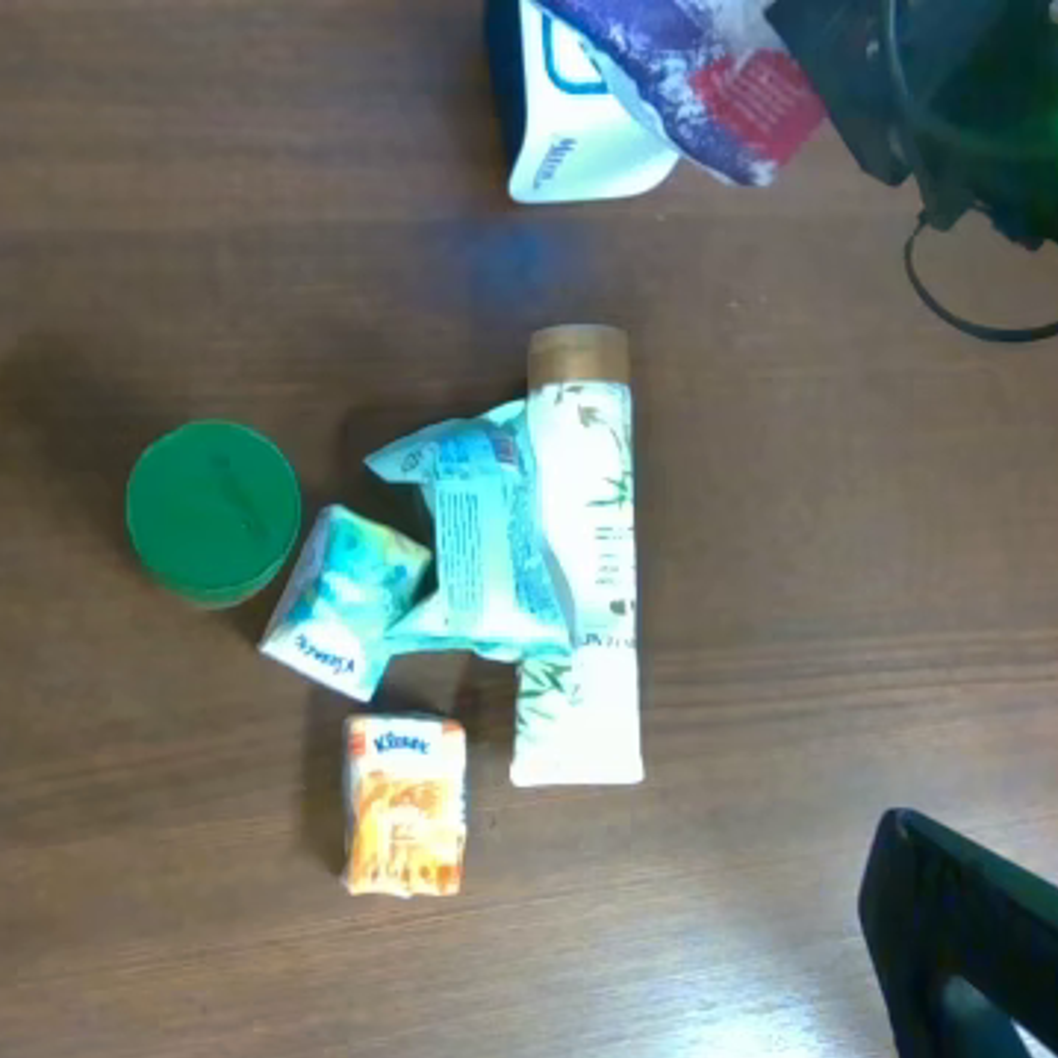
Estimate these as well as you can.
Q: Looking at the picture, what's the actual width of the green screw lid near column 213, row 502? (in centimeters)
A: Maybe 6.3 cm.
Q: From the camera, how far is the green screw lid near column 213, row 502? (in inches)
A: That's 14.2 in.
